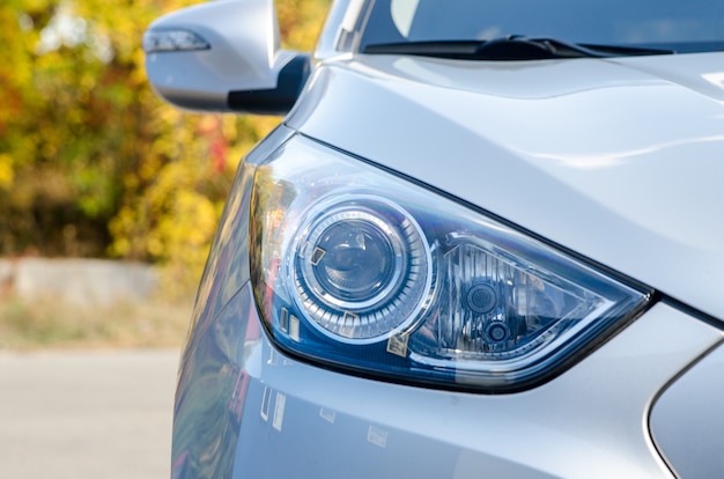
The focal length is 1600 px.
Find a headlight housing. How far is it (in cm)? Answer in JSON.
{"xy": [414, 280], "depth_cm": 181.0}
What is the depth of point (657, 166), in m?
1.808
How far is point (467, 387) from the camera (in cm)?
175.8
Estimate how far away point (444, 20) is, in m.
2.636
